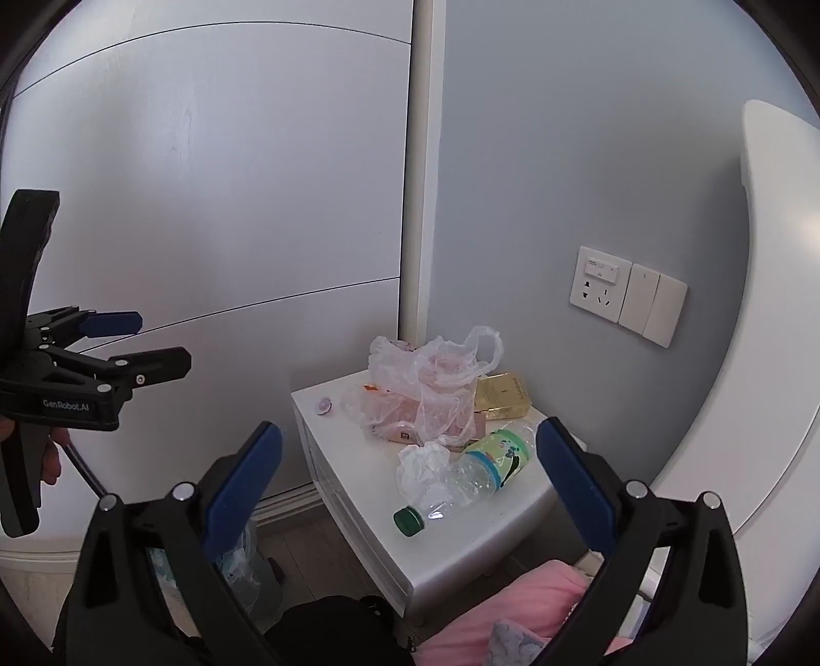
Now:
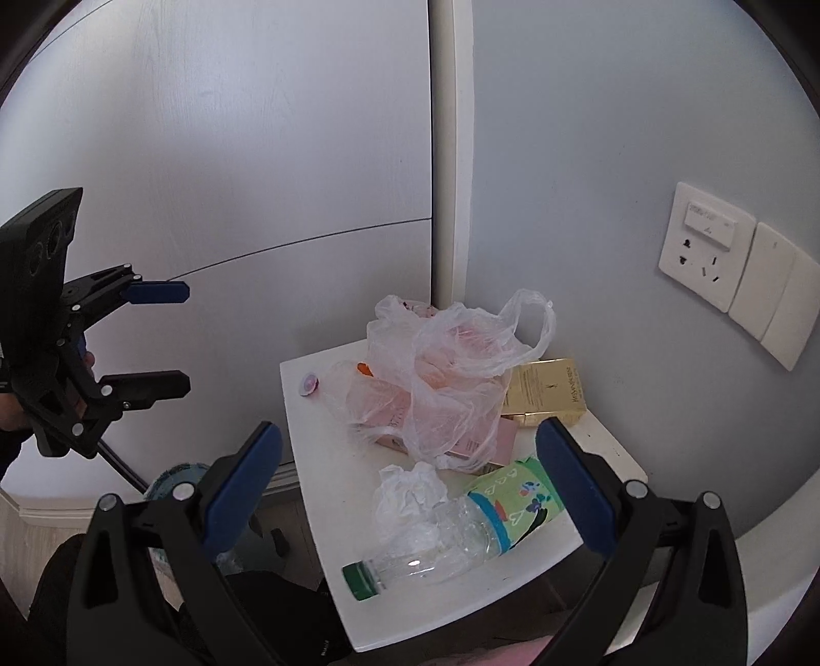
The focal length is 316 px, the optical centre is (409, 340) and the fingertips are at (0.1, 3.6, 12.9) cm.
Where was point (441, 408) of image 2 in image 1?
[439, 402]
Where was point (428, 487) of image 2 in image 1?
[435, 458]
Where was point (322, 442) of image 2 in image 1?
[346, 443]
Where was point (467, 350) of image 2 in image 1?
[444, 369]
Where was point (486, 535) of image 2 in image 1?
[484, 474]
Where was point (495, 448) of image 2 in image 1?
[475, 428]
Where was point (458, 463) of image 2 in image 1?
[452, 440]
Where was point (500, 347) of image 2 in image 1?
[467, 365]
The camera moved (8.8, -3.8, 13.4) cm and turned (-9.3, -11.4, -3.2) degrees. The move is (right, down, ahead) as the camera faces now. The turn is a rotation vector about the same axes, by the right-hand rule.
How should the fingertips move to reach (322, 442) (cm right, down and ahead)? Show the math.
Same point in image 1: (346, 443)
Lens distortion: small
Corrected for the turn = (346, 443) rotated by (9.3, 11.4, 3.2) degrees = (407, 385)
Parallax in x = 407 - 322 = 85 px
Pixels from centre = 407 - 409 = -2 px
Depth = (focal length * move right - pixels from centre * move ahead) / parallax = (316 * 8.8 - (-2) * 13.4) / 85 = (2780.8 - (-26.8)) / 85 = 2807.6 / 85 = 33.0 cm
Right of the camera ≈ -9.8 cm
Down from the camera ≈ 11.4 cm
Offset = (right, down, depth) - fingertips = (-9.8, 11.4, 33.0) - (0.1, 3.6, 12.9) = (-9.9, 7.8, 20.1) cm
Between the fingers? no
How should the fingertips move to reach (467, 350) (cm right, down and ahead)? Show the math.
Same point in image 1: (444, 369)
Lens distortion: small
Corrected for the turn = (444, 369) rotated by (9.3, 11.4, 3.2) degrees = (510, 321)
Parallax in x = 510 - 467 = 43 px
Pixels from centre = 510 - 409 = 101 px
Depth = (focal length * move right - pixels from centre * move ahead) / parallax = (316 * 8.8 - 101 * 13.4) / 43 = (2780.8 - 1353.4) / 43 = 1427.4 / 43 = 33.2 cm
Right of the camera = (x - centre x) * depth / focal length = (467 - 409) * 33.2 / 316 = 6.1 cm
Down from the camera = (y - centre y) * depth / focal length = (350 - 340) * 33.2 / 316 = 1.1 cm
Offset = (right, down, depth) - fingertips = (6.1, 1.1, 33.2) - (0.1, 3.6, 12.9) = (6.0, -2.5, 20.3) cm
Between the fingers? no
